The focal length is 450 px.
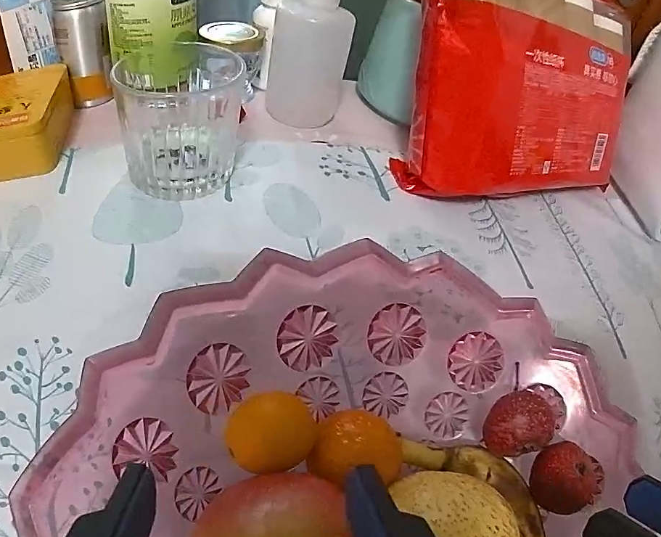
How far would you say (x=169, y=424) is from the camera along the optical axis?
0.155m

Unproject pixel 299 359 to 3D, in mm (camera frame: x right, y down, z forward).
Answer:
(-14, 40, 193)

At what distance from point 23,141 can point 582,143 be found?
46.4 centimetres

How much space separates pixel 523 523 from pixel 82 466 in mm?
184

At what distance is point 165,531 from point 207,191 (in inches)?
8.69

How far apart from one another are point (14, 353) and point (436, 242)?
0.284 m

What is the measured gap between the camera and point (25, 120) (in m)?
0.250

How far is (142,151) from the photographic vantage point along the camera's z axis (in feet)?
0.855

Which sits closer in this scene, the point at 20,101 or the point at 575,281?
the point at 20,101

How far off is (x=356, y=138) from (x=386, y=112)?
55mm

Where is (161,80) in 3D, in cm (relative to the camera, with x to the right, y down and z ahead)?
(-12.4, -15.6, 31.6)

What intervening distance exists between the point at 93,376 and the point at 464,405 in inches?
6.68

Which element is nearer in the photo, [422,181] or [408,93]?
[422,181]

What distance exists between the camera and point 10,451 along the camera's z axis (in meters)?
0.162

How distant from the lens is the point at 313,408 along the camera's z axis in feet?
0.642

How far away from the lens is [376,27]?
381 mm

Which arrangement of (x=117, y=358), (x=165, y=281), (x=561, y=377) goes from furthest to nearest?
(x=165, y=281), (x=561, y=377), (x=117, y=358)

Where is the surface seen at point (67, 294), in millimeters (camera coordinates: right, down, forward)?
(-150, 10, 225)

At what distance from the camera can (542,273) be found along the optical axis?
1.098ft

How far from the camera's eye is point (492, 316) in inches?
8.14

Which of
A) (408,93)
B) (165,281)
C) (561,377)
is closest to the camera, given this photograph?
(561,377)

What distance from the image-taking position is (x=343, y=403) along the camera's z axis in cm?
20.1

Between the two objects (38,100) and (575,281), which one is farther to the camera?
(575,281)
